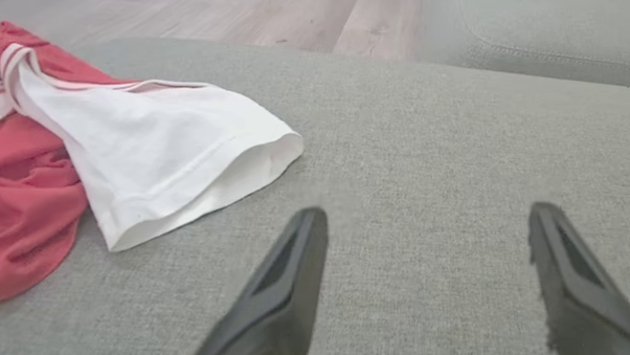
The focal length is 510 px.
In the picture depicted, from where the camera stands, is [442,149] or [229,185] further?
[442,149]

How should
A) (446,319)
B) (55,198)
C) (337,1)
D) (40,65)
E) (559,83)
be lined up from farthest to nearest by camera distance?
(337,1) > (559,83) > (40,65) > (55,198) > (446,319)

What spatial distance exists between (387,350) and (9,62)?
0.795 ft

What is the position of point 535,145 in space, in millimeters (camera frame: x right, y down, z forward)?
(153, -23, 336)

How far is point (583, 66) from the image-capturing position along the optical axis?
630mm

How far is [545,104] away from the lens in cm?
39.7

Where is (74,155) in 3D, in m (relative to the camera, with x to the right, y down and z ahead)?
(-0.115, -0.011, 0.277)

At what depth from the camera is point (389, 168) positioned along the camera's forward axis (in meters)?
0.313

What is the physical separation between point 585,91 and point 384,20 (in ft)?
4.551

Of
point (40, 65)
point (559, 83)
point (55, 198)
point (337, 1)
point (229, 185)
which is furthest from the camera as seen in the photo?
point (337, 1)

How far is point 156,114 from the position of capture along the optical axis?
0.299 m

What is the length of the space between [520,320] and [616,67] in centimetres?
55.1

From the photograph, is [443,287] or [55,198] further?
[55,198]

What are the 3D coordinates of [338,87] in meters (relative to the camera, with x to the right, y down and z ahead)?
(0.020, -0.072, 0.413)

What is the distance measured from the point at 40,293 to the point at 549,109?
0.350m

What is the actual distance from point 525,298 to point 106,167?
215 mm

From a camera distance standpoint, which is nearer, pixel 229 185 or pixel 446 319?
pixel 446 319

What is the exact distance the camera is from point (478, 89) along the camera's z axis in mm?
418

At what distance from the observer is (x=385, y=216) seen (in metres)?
0.278

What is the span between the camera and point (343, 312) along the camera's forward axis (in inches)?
9.11

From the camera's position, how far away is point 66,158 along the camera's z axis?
0.978ft

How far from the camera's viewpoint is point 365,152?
32.9cm

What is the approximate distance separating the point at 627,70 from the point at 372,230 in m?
0.550
